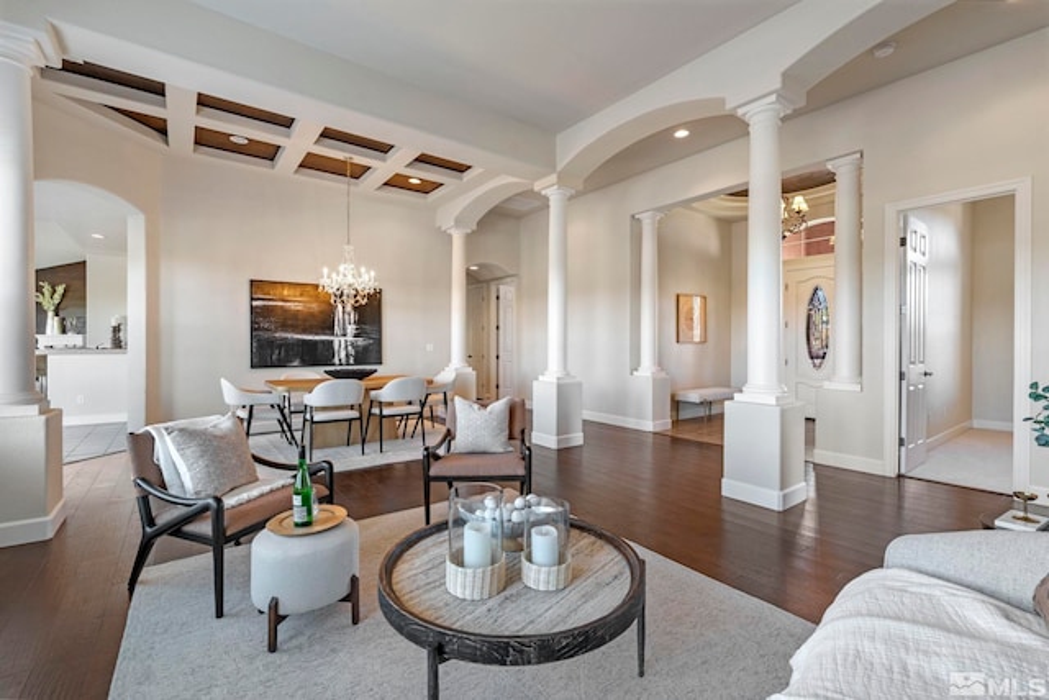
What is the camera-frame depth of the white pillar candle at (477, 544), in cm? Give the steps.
Edges: (477, 521), (477, 568)
Real size across the view: about 15.7 cm
Size in pixels = 568 - 521 = 47 px
Focal length: about 500 px
Distance = focal length * real size / size in pixels = 500 * 15.7 / 47 = 167.0 cm
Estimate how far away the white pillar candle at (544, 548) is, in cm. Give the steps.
Edges: (544, 524), (544, 567)
Real size across the view: about 14.5 cm
Size in pixels = 567 - 524 = 43 px
Distance = focal length * real size / size in pixels = 500 * 14.5 / 43 = 168.6 cm
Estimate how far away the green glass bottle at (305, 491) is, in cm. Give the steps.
Edges: (303, 446), (303, 527)
Real size across the view: about 35.2 cm
Size in pixels = 527 - 446 = 81 px
Distance = focal length * real size / size in pixels = 500 * 35.2 / 81 = 217.3 cm
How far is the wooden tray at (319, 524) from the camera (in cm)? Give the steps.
Edges: (264, 529), (347, 511)
Real size across the view: about 36.7 cm
Size in pixels = sqrt((347 - 264)^2 + (529 - 511)^2) = 85 px
Distance = focal length * real size / size in pixels = 500 * 36.7 / 85 = 215.9 cm
